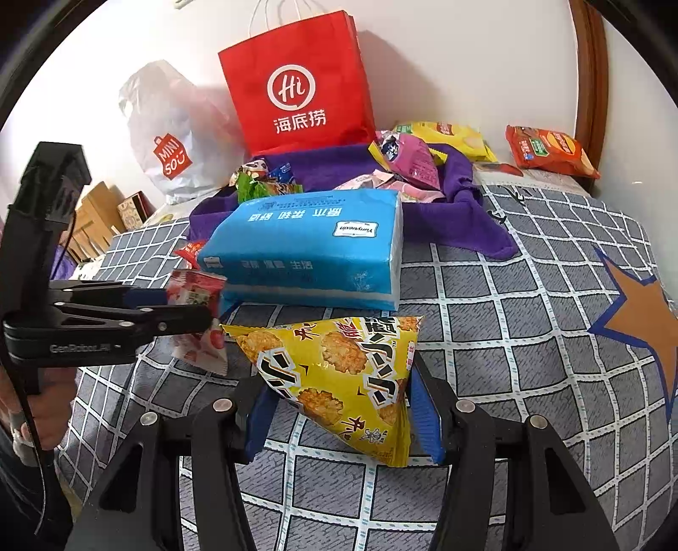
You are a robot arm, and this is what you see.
(1) Which of these two is further from the camera: the spot at column 437, row 372, the yellow rice-cracker packet at column 339, row 368?
Solution: spot at column 437, row 372
(2) Find the depth of the spot at column 493, row 277. [cm]
Solution: 18.9
(3) i need the depth for the spot at column 314, row 156
[cm]
Solution: 39.6
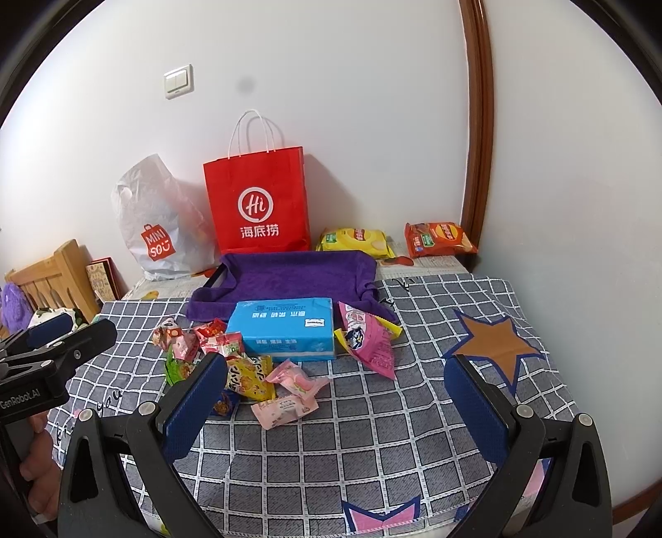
(4) Which of these two is further from the camera: the spot at column 521, row 179, the larger pink bag at column 368, row 339?
Solution: spot at column 521, row 179
(5) Find the depth of the spot at column 296, row 386. [cm]
Solution: 29.2
(6) i need the depth for the spot at column 406, row 496
[cm]
Solution: 18.6
